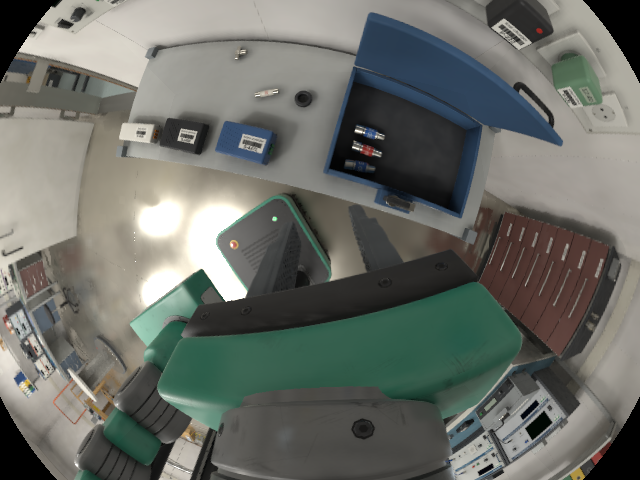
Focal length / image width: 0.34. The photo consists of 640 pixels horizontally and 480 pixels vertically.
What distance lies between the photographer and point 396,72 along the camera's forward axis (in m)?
0.260

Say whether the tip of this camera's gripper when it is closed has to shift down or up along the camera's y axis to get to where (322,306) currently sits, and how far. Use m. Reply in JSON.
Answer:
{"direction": "down", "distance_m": 0.033}

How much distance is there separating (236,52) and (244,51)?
0.020m

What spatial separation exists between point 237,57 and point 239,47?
31mm

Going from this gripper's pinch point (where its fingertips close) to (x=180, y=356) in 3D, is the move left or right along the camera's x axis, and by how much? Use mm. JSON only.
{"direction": "left", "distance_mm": 52}

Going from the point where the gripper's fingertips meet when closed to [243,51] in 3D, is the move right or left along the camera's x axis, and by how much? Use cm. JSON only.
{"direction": "left", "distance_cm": 17.6}

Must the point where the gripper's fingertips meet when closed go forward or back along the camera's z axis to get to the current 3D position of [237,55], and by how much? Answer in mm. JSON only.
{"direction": "forward", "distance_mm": 149}

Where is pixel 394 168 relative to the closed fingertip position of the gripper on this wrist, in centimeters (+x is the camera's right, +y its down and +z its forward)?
(14.9, -13.5, 22.1)

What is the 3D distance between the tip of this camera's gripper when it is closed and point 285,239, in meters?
0.046

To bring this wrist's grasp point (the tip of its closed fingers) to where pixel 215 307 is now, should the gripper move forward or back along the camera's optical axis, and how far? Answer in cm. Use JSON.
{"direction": "back", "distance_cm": 10.6}

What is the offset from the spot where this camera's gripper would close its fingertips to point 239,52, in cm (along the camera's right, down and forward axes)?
(-18.6, -41.4, 14.6)

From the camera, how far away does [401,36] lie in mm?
131

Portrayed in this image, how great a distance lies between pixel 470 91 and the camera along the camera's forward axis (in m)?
0.191

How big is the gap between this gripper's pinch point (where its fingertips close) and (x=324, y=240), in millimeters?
1107

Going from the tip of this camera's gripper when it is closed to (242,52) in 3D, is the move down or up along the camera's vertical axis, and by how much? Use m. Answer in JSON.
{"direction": "up", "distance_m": 0.412}

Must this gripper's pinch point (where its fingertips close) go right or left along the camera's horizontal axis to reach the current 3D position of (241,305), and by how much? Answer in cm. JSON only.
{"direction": "left", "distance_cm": 3.4}

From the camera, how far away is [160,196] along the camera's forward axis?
3.985ft

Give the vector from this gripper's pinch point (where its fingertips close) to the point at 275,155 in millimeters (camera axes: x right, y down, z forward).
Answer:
(-95, -162, 228)

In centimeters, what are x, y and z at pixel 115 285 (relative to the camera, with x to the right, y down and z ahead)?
(-207.3, 46.1, 143.7)

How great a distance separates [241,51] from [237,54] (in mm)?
12
